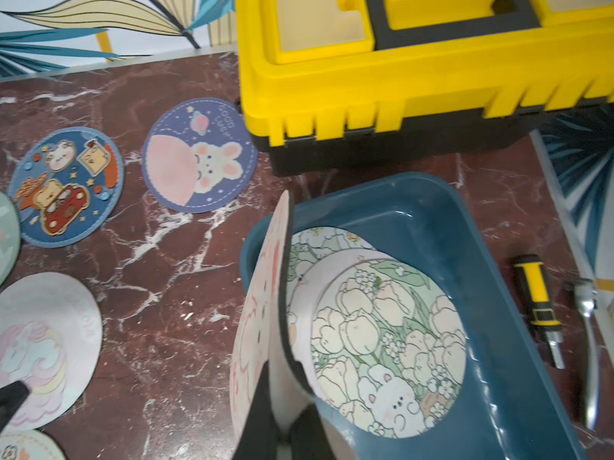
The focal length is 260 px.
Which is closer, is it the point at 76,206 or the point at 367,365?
the point at 367,365

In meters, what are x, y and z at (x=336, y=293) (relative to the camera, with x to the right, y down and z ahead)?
(0.034, 0.072, 0.324)

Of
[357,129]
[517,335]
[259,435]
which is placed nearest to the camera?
[259,435]

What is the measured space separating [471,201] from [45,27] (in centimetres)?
68.6

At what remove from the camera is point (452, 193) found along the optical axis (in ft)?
0.972

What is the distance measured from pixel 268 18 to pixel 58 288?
1.334ft

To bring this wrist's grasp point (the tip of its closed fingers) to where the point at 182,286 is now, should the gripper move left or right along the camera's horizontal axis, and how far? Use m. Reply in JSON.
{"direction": "left", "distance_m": 0.159}

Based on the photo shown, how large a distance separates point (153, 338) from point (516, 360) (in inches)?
15.86

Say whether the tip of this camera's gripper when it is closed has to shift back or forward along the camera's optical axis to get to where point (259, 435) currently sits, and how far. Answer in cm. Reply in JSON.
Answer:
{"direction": "back", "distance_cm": 3.2}

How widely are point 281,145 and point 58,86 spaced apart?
456mm

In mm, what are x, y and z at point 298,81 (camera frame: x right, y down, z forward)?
(-8, -109, 202)

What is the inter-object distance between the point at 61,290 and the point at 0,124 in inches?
11.91

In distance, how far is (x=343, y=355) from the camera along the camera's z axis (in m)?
0.307

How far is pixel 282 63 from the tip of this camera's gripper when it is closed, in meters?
0.203

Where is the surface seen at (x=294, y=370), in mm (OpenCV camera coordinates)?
(-4, 35, 70)

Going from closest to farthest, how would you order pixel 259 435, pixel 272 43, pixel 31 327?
pixel 259 435 → pixel 272 43 → pixel 31 327

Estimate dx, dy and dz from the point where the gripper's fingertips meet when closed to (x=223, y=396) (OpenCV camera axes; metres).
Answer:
(-0.092, 0.138, 0.210)

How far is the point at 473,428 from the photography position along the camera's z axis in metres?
0.308

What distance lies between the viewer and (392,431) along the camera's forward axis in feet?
0.979

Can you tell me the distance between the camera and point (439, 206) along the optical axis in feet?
1.042

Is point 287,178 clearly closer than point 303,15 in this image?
No

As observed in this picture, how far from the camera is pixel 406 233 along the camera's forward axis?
0.351 meters

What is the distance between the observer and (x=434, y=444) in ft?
0.992

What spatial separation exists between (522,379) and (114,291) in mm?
475

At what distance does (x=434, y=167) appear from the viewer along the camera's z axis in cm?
38.5

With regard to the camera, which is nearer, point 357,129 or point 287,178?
point 357,129

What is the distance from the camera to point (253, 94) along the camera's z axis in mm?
219
